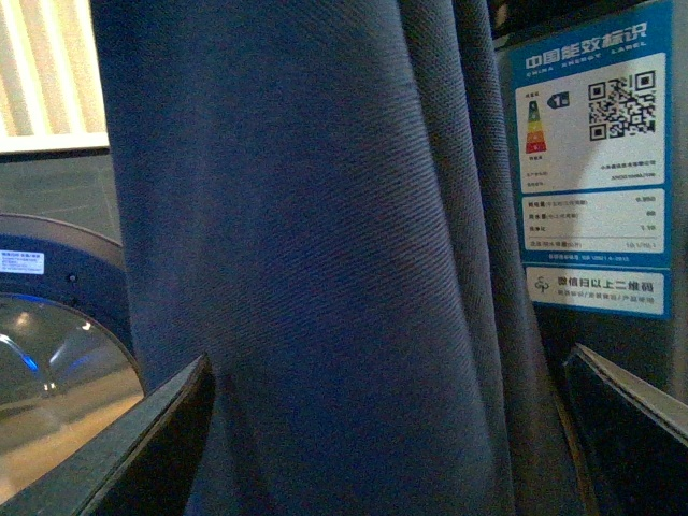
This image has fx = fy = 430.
Q1. Depth estimate for the spot at pixel <663, 26>, please. Report lengths in cm.
A1. about 16.4 centimetres

Q2. What is the depth value of the clothes at pixel <312, 247>, in cm?
A2. about 8.1 centimetres

Q3. How far does the spot at pixel <618, 130> lie from the point of view of this shot, in cm?
A3. about 18.3 centimetres

Q4. How much depth separates the spot at pixel <177, 406> from the energy label at pixel <591, 161>, in cm?
A4. about 11.1 centimetres

